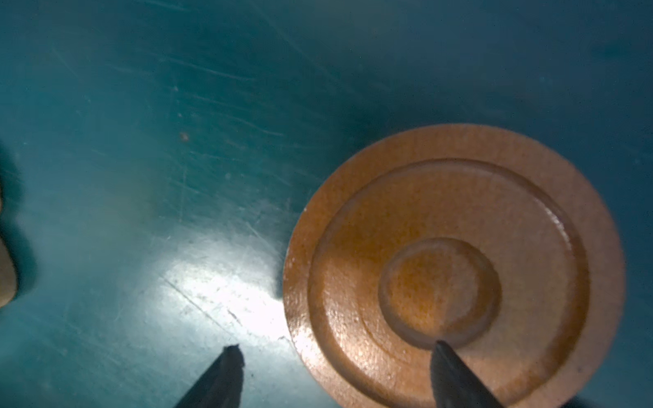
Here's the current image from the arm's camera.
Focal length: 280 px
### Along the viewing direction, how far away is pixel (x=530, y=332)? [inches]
The camera is 3.8 in from pixel (x=530, y=332).

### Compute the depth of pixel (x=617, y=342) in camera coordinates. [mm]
100 mm from the camera.

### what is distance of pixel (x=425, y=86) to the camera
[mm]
It's 90 mm away.

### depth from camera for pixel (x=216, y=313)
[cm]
Around 12.0 cm.

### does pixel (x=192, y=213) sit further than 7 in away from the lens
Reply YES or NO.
NO

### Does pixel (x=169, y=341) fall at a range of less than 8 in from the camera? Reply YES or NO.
YES

